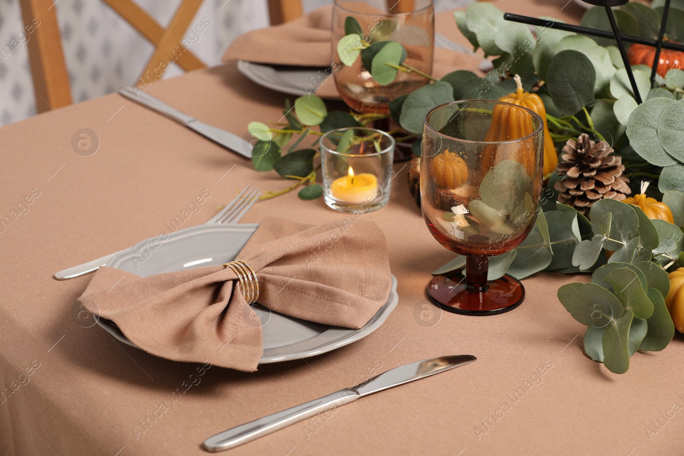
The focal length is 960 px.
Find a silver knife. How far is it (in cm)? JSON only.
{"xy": [334, 402], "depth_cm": 64.4}
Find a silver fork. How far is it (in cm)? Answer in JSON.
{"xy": [221, 216], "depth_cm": 87.5}
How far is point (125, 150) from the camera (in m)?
1.006
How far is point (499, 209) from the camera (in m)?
0.705
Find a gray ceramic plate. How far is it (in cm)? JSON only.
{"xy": [226, 250], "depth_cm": 78.9}
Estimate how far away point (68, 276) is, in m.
0.783
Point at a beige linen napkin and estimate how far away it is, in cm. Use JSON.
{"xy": [221, 305], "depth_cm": 68.8}
